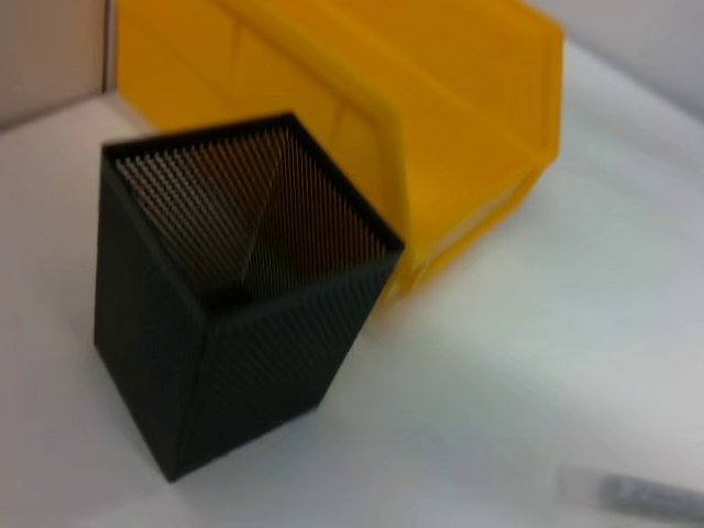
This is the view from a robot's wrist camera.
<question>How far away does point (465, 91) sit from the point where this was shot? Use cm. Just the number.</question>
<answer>37.5</answer>
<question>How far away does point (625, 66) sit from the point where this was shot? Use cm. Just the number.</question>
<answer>61.4</answer>
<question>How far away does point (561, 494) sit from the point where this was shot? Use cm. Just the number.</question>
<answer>30.0</answer>
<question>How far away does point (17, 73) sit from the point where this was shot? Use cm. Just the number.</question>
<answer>33.1</answer>
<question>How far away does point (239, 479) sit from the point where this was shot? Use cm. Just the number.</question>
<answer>26.2</answer>
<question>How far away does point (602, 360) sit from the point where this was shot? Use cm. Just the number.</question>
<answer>36.1</answer>
